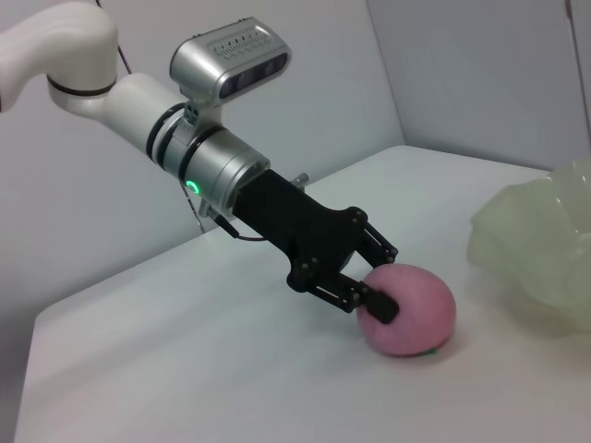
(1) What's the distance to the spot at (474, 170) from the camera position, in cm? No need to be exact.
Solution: Estimated at 69 cm.
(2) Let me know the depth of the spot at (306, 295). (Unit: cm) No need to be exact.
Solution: It's roughly 54 cm from the lens.
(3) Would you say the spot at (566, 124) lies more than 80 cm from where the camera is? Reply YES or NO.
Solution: NO
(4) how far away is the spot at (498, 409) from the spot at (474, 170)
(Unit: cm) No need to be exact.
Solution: About 41 cm apart.
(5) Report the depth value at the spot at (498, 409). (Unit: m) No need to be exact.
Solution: About 0.34 m from the camera.
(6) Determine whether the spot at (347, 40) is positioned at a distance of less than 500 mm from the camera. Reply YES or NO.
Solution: NO
